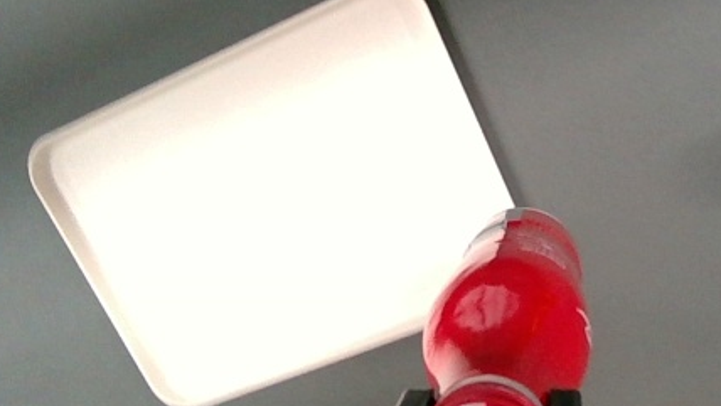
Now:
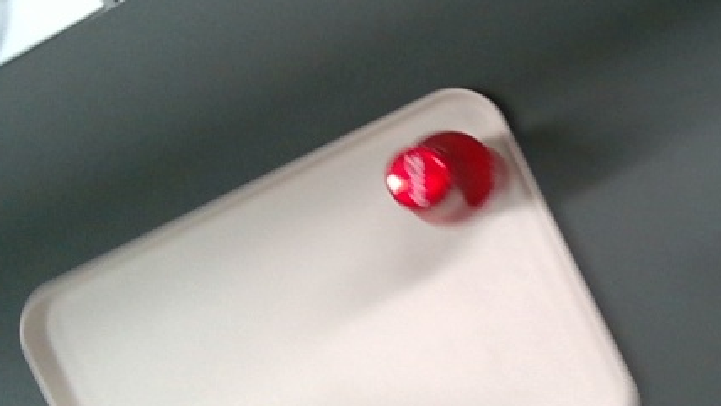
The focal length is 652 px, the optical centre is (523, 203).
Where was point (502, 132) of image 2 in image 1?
[428, 20]
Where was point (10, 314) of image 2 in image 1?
[19, 158]
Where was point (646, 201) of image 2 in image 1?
[557, 92]
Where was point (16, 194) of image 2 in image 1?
[12, 55]
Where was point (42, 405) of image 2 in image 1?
[55, 233]
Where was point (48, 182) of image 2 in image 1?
[37, 46]
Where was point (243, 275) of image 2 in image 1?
[208, 137]
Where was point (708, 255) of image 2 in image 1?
[610, 145]
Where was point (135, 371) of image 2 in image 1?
[126, 212]
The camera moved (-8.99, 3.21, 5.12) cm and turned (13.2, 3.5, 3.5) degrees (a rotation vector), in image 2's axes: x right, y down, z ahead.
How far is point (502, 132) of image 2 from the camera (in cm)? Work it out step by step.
Match in image 1: (428, 20)
Lens distortion: small
Without the rotation = (428, 20) rotated by (-13.2, -3.5, -3.5) degrees = (385, 181)
Disparity in x = 385 − 502 = -117 px
Pixels from centre = 385 − 523 = -138 px
Depth = (focal length × move right − pixels from centre × move ahead) ÷ disparity = (652 × (-8.99) − (-138) × 5.12) ÷ (-117) = (-5861.48 − (-706.56)) ÷ (-117) = -5154.92 ÷ (-117) = 44.1 cm
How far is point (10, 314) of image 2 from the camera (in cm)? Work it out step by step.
Match in image 1: (19, 158)
Lens distortion: small
Without the rotation = (19, 158) rotated by (-13.2, -3.5, -3.5) degrees = (-54, 345)
Disparity in x = -54 − 10 = -64 px
Pixels from centre = -54 − 523 = -577 px
Depth = (focal length × move right − pixels from centre × move ahead) ÷ disparity = (652 × (-8.99) − (-577) × 5.12) ÷ (-64) = (-5861.48 − (-2954.24)) ÷ (-64) = -2907.24 ÷ (-64) = 45.4 cm
